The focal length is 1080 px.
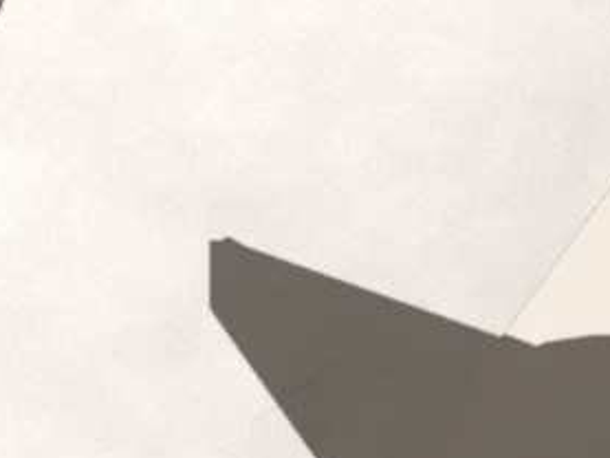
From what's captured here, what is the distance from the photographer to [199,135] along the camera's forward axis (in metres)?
0.194

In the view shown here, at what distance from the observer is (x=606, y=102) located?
0.199 m

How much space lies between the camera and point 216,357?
8.40 inches

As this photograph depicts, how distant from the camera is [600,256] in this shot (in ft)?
0.705

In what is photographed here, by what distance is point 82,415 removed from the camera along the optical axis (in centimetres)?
21.6

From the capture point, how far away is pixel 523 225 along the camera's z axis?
0.682ft

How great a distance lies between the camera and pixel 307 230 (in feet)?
0.668

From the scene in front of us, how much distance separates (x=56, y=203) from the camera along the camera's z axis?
0.197 meters
